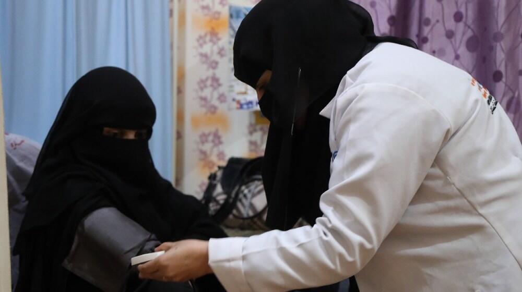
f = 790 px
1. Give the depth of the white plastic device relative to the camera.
around 1.80 m
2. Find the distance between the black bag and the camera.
around 3.49 m
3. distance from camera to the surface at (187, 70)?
around 4.01 m
